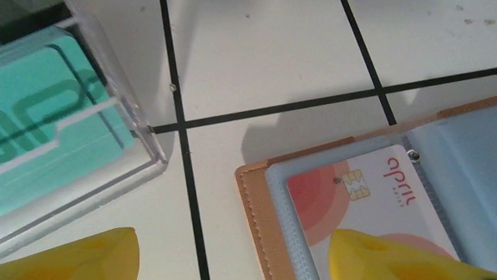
- To push the teal card located at column 38, row 123 toward the gripper, which side of it should your hand go on, left or right, as seen from the camera?
- left
- Rotating the picture 90 degrees counterclockwise, which would sit farther left, the teal card located at column 38, row 123 or the pale pink-and-white card located at column 363, row 190?
- the teal card
- Panning which way, left or right, would carry the pale pink-and-white card located at column 363, row 190 out of view before it ever reaches the centre?
- left
- Looking at a transparency of this image from the side where it reads correctly, is the teal card located at column 38, row 123 to the left or right?
- left
- To get the pale pink-and-white card located at column 363, row 190 out of the picture by the shortest sideways route, do I slide it right or left?
- right
- A scanner reads this picture one horizontal line at a time, beginning with the bottom line. Which of the teal card located at column 38, row 123 or the pale pink-and-white card located at column 363, row 190 does it reach first?
- the pale pink-and-white card
